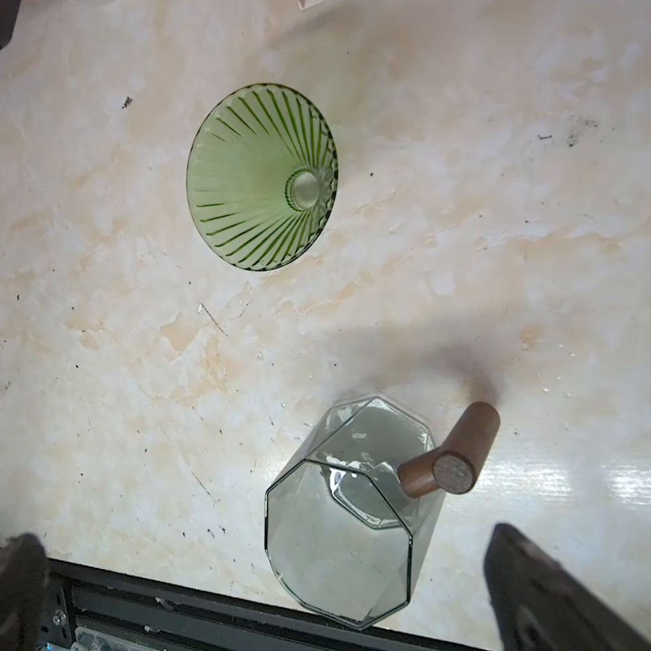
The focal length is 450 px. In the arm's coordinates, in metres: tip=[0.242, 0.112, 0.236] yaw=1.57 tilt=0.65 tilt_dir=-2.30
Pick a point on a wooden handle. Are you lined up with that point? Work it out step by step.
Wooden handle: at (448, 468)
Spot straight below the gripper: (429, 360)
Offset right in the image ≈ 0.023 m
Offset up in the image ≈ -0.029 m
Image right, in the arm's axes = (cos(yaw), sin(yaw)) = (cos(1.57), sin(1.57)) = (0.001, 1.000)
Image up, in the arm's axes = (-sin(yaw), cos(yaw)) = (-1.000, 0.001)
Move = offset right × image right + offset up × image up = 0.023 × (0.001, 1.000) + (-0.029) × (-1.000, 0.001) = (0.029, 0.023) m
Goal = tip + move = (0.242, 0.112) + (0.029, 0.023) = (0.271, 0.135) m
Length of the move = √(0.029² + 0.023²) = 0.037 m
Lined up (within 0.02 m)? 0.037 ≥ 0.02, so no
